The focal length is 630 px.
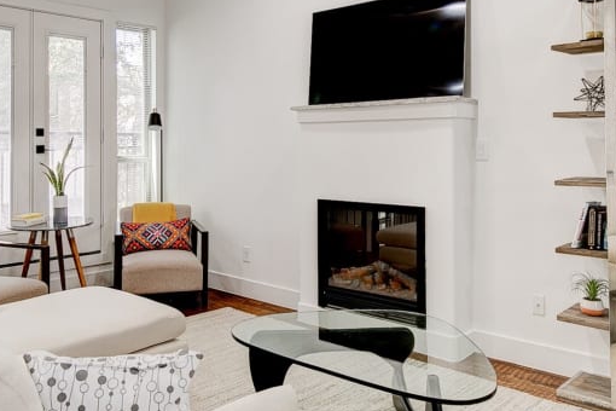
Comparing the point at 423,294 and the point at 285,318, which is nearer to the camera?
the point at 285,318

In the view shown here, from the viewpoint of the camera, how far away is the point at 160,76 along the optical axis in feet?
18.6

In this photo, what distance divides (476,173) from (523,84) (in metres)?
0.59

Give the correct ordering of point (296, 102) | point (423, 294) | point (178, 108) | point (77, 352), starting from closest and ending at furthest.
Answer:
point (77, 352) < point (423, 294) < point (296, 102) < point (178, 108)

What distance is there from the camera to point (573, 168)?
3.42 m

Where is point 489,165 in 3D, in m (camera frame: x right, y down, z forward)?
(1.06, -0.25, 3.73)

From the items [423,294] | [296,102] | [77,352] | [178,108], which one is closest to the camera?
[77,352]

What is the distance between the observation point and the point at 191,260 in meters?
4.69

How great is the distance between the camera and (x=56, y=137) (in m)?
4.94

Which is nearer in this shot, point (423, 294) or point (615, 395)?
point (615, 395)

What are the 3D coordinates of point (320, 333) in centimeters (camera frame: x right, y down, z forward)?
(5, 56, 288)

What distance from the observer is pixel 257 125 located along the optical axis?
4961 millimetres

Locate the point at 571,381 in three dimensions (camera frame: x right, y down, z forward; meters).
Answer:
(1.32, 0.87, 3.34)

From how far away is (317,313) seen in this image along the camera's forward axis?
319cm

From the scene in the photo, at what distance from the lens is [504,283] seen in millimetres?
3737

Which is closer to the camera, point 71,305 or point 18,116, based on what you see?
point 71,305

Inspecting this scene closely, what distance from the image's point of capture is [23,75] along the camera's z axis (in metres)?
4.70

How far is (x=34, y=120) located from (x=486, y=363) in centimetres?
385

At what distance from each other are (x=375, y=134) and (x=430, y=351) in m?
1.66

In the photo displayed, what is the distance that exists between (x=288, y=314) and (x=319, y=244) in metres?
1.18

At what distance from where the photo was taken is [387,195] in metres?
3.94

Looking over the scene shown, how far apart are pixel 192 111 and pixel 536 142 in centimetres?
304

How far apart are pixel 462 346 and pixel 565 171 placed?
4.47 feet
